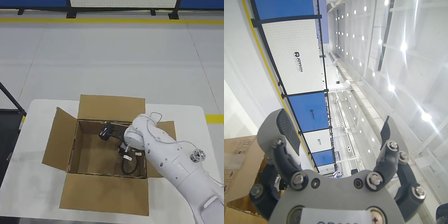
Of the surface at 252,51 and the surface at 240,25, the more distant from the viewpoint is the surface at 252,51.
By my estimate, the surface at 263,49 is 1.9 m from the camera.
Of the surface at 284,85 and the surface at 311,99, the lower depth value goes to the surface at 284,85.
The surface at 418,12 is at a depth of 2.3 m.
The camera is separated from the surface at 329,144 by 4.4 m.
The distance separating the surface at 252,51 and the surface at 284,85 is roughly 1.0 m.
